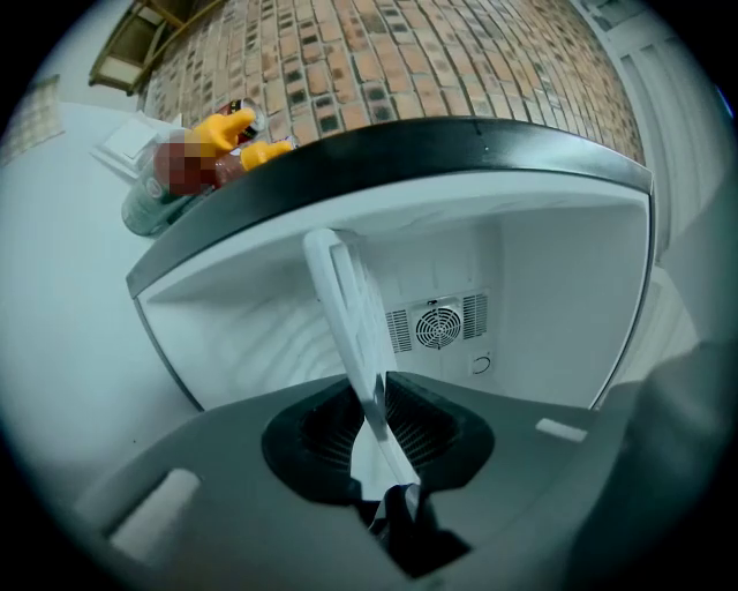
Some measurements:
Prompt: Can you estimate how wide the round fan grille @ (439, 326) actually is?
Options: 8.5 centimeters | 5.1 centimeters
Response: 8.5 centimeters

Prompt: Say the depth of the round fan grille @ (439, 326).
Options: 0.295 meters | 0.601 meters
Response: 0.295 meters

